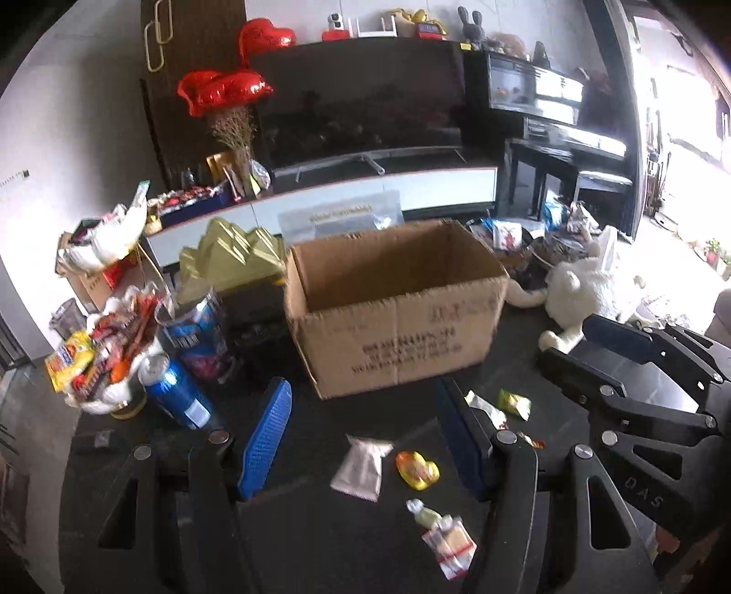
What's the depth to the open corrugated cardboard box seen at [402, 338]?
Roughly 298mm.

Between the spot at [505, 214] and the spot at [422, 193], what's closest to the camera?
The spot at [422, 193].

If I drew a straight line from the open corrugated cardboard box seen at [402, 338] to the spot at [281, 354], how long would it be?
188mm

How far back from the lens is the spot at [281, 354]?
That's 391mm.

Distance of the spot at [209, 212] from the lens?
It's 1196mm away.

The spot at [412, 156] — depth?
Roughly 1498mm from the viewpoint.

Where along the depth axis is the spot at [142, 364], counting from the camera?
Maybe 281mm.

